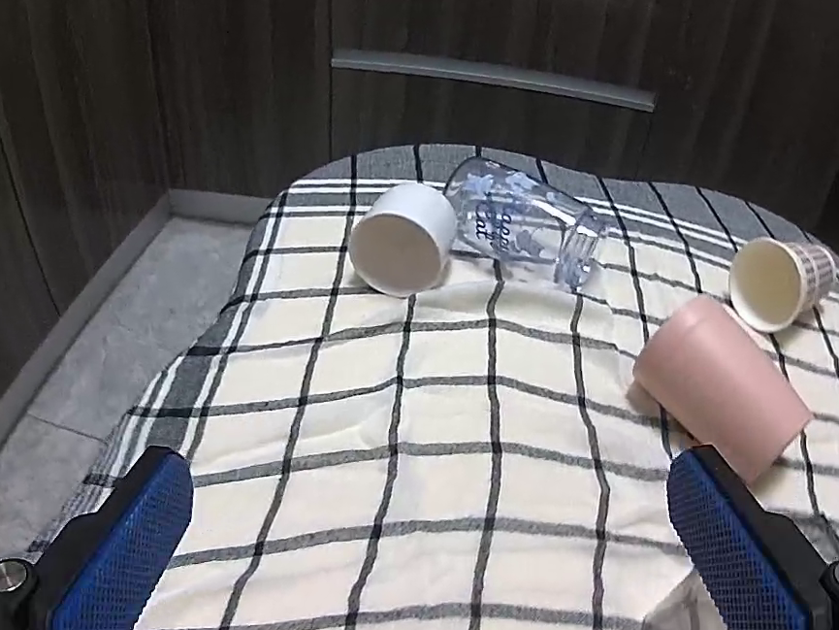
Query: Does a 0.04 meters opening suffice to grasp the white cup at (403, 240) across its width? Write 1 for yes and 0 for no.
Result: 0
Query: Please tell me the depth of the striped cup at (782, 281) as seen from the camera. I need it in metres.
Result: Looks like 0.408 meters.
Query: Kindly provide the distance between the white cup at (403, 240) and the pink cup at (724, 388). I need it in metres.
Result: I'd say 0.228 meters.
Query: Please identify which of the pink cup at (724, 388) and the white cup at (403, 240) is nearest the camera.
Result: The pink cup is the nearer one.
